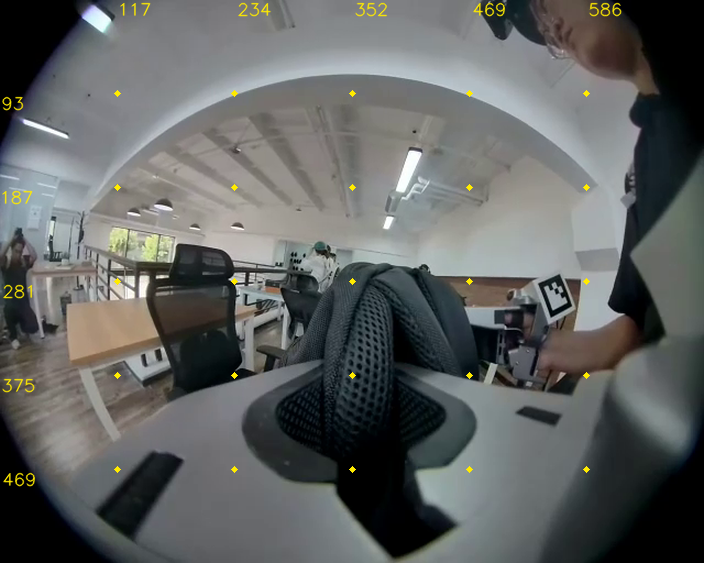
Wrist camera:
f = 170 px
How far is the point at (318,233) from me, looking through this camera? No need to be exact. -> 6.5 metres
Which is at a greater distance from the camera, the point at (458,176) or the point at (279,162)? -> the point at (279,162)
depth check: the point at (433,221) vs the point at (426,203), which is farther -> the point at (433,221)
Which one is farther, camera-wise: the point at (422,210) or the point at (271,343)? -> the point at (422,210)
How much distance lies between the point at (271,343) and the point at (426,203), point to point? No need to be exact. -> 4.6 metres
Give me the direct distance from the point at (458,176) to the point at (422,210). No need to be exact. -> 1.9 metres
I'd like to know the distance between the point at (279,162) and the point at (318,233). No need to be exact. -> 3.2 metres
